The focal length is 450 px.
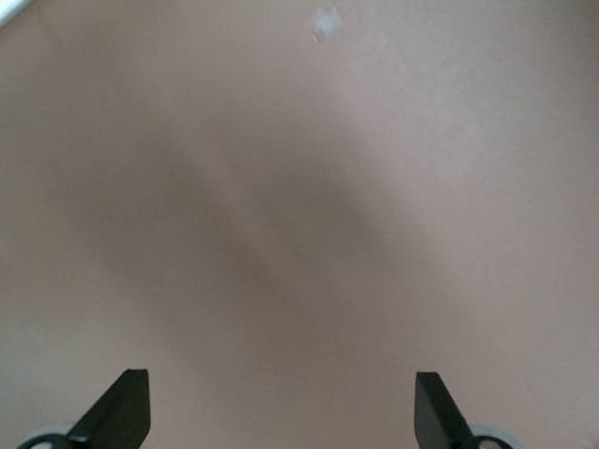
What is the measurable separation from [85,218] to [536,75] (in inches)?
18.41

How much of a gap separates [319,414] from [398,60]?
14.72 inches

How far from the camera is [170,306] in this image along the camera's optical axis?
19.45 inches

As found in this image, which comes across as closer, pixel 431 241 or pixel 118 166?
pixel 431 241

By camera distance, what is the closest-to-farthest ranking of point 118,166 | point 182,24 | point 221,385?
1. point 182,24
2. point 118,166
3. point 221,385

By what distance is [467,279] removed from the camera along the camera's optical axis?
43.5 centimetres

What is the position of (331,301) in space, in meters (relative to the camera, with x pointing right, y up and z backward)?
(0.033, -0.078, -0.462)

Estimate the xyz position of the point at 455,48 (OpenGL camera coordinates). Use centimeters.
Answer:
(13.9, 15.7, -39.0)

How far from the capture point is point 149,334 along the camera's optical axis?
0.506 metres

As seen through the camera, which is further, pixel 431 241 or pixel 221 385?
pixel 221 385

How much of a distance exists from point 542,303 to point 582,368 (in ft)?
0.259

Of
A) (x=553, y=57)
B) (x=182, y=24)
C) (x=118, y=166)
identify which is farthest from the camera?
(x=118, y=166)

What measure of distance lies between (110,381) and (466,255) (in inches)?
16.49

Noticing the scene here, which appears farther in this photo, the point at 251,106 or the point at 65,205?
the point at 65,205

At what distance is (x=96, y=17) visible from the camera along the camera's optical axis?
17.18 inches

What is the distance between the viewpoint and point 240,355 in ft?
1.619

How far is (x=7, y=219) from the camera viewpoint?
0.504 meters

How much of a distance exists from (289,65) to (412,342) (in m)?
0.300

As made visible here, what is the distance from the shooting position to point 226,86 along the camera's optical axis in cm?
43.0

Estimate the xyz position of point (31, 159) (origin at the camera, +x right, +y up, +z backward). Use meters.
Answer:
(-0.285, 0.069, -0.482)

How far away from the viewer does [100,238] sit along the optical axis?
489 mm

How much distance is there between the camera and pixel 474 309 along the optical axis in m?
0.440

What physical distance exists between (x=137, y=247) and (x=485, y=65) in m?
0.388
